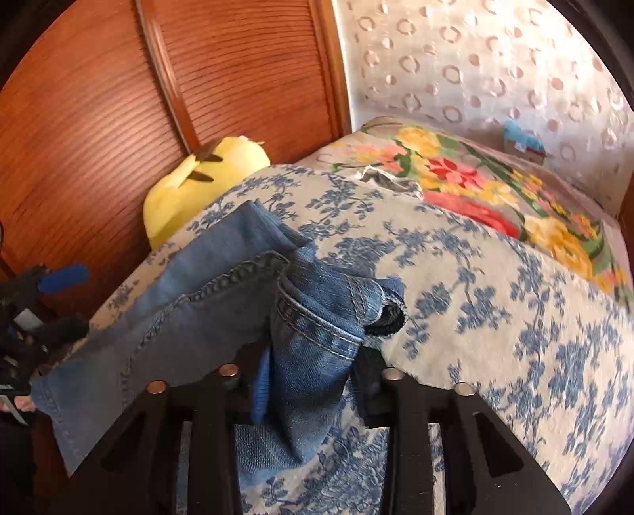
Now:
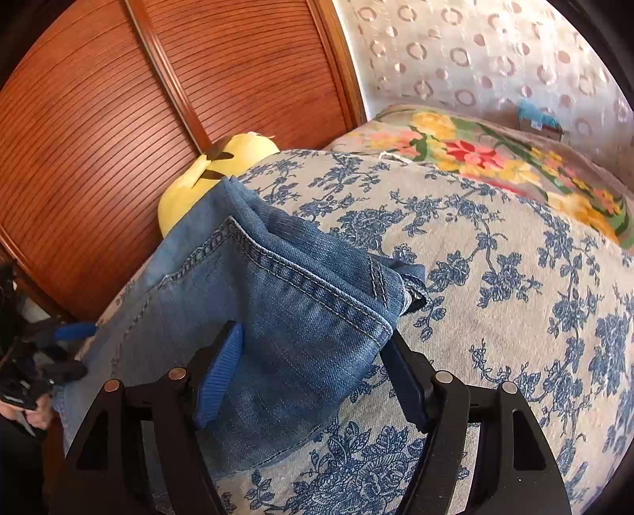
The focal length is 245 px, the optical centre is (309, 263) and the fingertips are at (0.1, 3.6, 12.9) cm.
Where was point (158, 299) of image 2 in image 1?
[175, 319]
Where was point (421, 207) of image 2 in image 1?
[411, 239]
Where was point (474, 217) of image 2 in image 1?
[457, 252]
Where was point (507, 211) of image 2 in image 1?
[486, 248]
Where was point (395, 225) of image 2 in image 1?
[387, 255]
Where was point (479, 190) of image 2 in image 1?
[463, 226]
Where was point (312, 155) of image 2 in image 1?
[308, 174]
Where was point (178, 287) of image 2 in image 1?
[196, 309]
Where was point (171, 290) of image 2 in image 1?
[189, 310]
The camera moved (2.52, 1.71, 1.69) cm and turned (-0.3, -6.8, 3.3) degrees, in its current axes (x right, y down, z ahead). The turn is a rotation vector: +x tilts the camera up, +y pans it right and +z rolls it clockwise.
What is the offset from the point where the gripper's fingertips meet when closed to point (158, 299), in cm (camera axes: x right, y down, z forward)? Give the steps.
Same point in image 1: (175, 319)
Lens distortion: too large to triangulate
Depth by eye ~ 13.6 cm
Right of the camera ~ -9.8 cm
Down from the camera ~ 2.4 cm
Offset = (right, down, depth) - fingertips = (-9.8, 2.4, 13.6) - (0.1, 3.6, 12.9) = (-9.9, -1.2, 0.7) cm
Would the fingertips close on that exact spot? no
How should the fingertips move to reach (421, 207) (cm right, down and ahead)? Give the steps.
Same point in image 1: (411, 239)
Lens distortion: too large to triangulate
Depth by eye ~ 18.2 cm
Right of the camera ~ 9.2 cm
Down from the camera ~ -4.5 cm
Offset = (right, down, depth) - fingertips = (9.2, -4.5, 18.2) - (0.1, 3.6, 12.9) = (9.1, -8.1, 5.3) cm
Would the fingertips close on that exact spot? no
